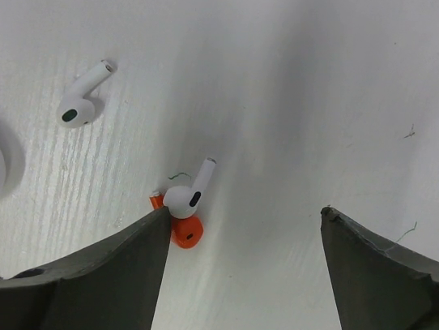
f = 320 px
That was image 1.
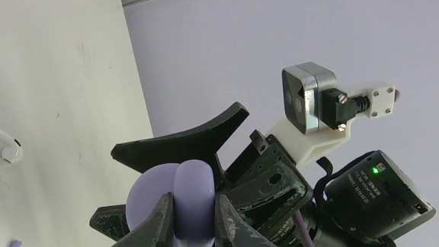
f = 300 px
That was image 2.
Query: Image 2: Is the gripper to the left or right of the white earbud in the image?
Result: right
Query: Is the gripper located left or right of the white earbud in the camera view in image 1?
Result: right
